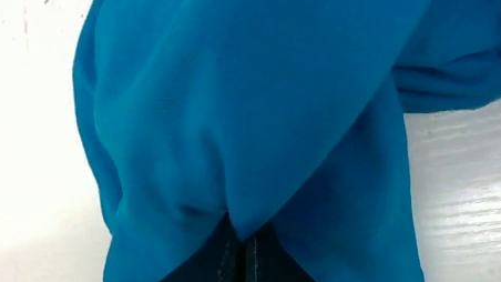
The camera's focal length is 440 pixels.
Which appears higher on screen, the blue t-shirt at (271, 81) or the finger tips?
the blue t-shirt at (271, 81)
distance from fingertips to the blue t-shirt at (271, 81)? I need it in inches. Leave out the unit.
2.0
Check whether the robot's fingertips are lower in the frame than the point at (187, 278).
no
